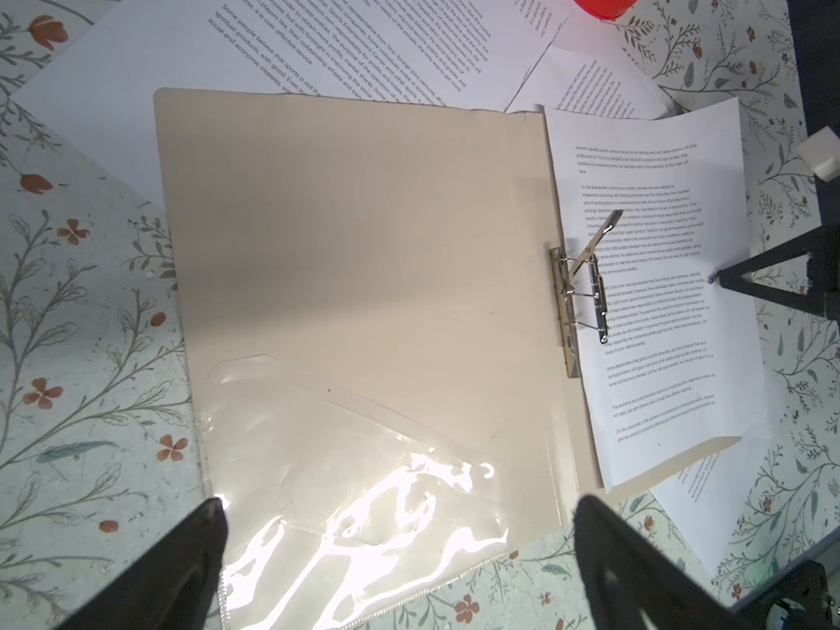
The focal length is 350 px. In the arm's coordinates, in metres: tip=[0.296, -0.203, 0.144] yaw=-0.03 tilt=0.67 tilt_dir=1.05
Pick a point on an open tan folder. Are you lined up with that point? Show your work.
Open tan folder: pixel (358, 245)
Spot straight below the gripper: (320, 429)
Gap right in the picture ≈ 0.022 m
Gap up in the picture ≈ 0.108 m
Picture right, in the arm's axes = (cos(yaw), sin(yaw)) = (cos(-0.03), sin(-0.03)) = (1.000, -0.030)
Picture up, in the arm's axes = (-sin(yaw), cos(yaw)) = (0.030, 1.000)
Move = gap right * picture right + gap up * picture up = 0.022 * (1.000, -0.030) + 0.108 * (0.030, 1.000) = (0.025, 0.107) m
Goal = tip + move = (0.296, -0.203) + (0.025, 0.107) = (0.321, -0.096) m
Length of the move = sqrt(0.025^2 + 0.107^2) = 0.110 m
Lined up (within 0.02 m)? 0.110 >= 0.02, so no
